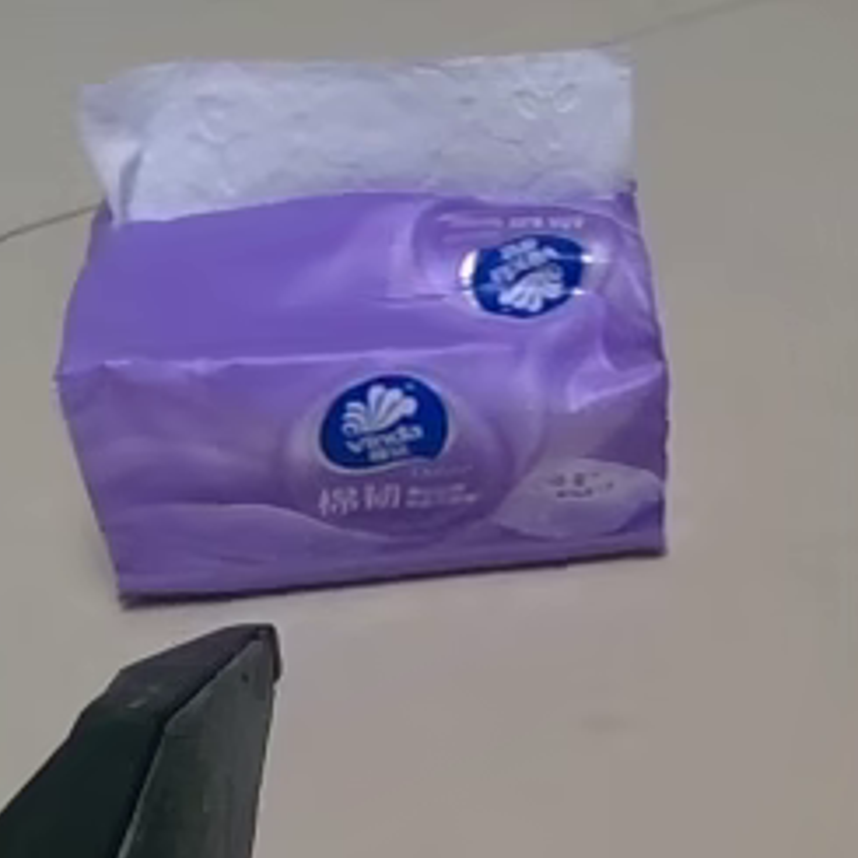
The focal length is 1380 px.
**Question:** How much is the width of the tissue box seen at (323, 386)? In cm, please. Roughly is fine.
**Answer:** 11 centimetres

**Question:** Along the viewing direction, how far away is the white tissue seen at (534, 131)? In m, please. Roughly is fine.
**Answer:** 0.28 metres

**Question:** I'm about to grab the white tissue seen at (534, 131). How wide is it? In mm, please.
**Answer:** 24 millimetres

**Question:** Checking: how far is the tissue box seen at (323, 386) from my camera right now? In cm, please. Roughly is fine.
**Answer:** 26 centimetres

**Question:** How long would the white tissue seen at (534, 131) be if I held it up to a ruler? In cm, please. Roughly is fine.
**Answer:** 11 centimetres

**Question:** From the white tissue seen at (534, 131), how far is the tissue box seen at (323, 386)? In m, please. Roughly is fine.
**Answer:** 0.07 metres

